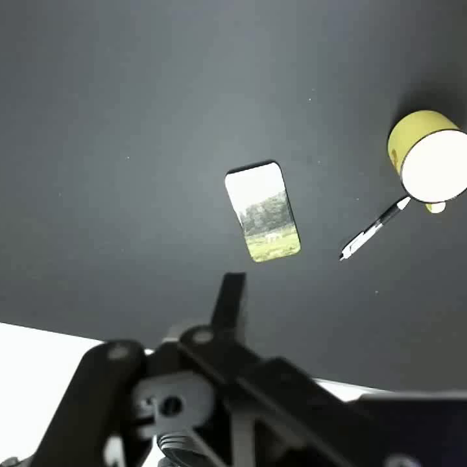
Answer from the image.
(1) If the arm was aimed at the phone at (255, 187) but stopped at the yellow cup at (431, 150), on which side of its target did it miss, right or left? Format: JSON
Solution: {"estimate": "right"}
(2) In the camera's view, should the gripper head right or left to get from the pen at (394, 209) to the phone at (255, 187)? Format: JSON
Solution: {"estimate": "left"}
